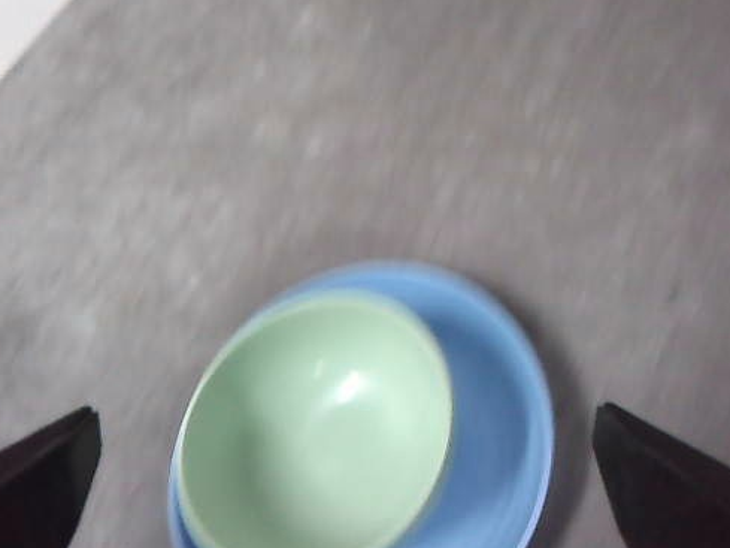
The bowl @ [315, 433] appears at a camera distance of 36 cm.
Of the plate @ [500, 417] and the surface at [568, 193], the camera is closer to the plate @ [500, 417].
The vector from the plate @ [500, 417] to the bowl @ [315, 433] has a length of 10 cm.
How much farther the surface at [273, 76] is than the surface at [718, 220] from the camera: 23 cm.
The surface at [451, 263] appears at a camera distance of 39 cm.
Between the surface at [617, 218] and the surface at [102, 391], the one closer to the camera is the surface at [617, 218].
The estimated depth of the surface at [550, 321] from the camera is 35 cm.
